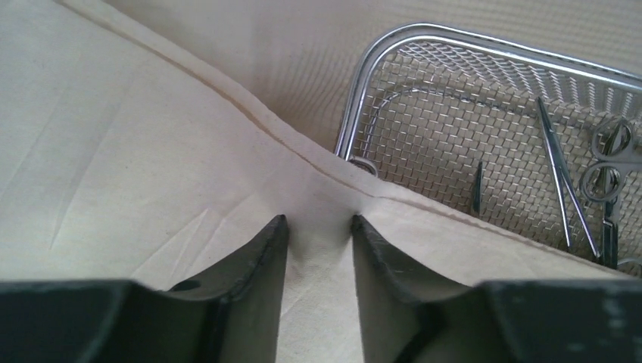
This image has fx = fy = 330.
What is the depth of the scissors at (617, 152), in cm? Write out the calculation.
Actual size ≈ 5.2 cm
Endpoints: (603, 202), (626, 120)
Size in the image = √((626 − 603)² + (202 − 120)²) = 85 px
Distance = focal length × actual size / size in the image = 330 × 5.2 / 85 = 20.2 cm
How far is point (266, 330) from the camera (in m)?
0.09
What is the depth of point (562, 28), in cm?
18.0
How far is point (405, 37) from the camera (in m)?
0.18
